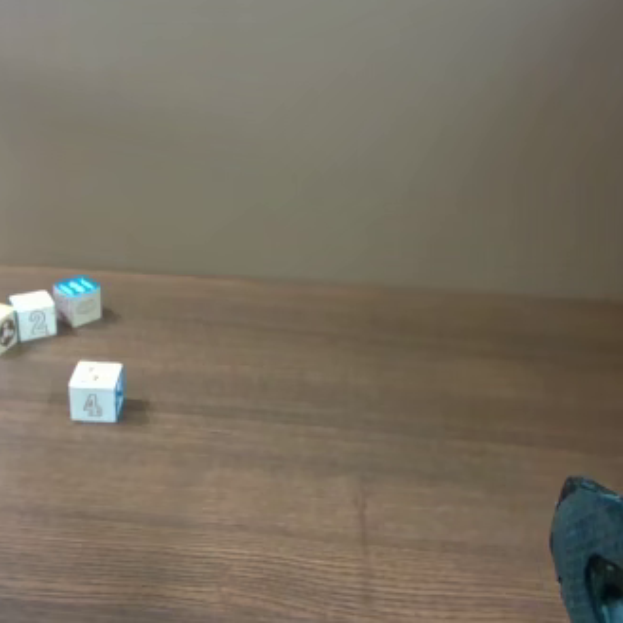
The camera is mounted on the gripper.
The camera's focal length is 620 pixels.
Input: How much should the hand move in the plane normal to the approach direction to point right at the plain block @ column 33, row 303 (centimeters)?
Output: 18.4 to the left / 15.3 down
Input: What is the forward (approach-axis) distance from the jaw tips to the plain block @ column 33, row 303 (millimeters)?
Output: 371
